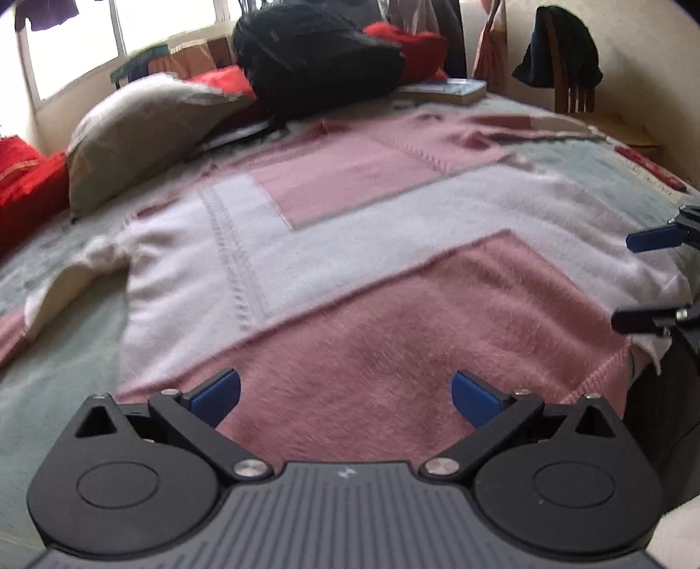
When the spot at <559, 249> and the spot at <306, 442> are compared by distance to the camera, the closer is the spot at <306, 442>.
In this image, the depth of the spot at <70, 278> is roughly 23.6 centimetres.
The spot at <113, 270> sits 26.2 centimetres from the camera.
